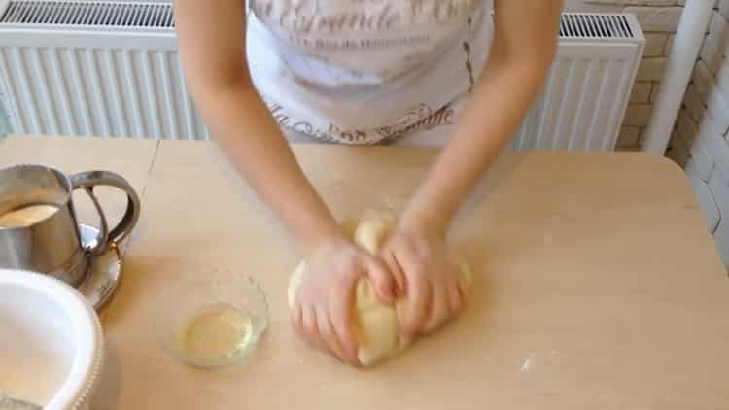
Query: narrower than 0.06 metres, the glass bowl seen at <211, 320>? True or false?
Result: False.
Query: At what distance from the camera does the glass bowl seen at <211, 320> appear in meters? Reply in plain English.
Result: Along the camera's viewing axis, the glass bowl seen at <211, 320> is 1.43 metres out.
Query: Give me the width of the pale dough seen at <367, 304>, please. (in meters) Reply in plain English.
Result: The physical width of the pale dough seen at <367, 304> comes out to 0.22 metres.
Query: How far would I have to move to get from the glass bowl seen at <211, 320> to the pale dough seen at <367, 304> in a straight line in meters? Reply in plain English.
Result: The actual distance between the glass bowl seen at <211, 320> and the pale dough seen at <367, 304> is close to 0.20 metres.
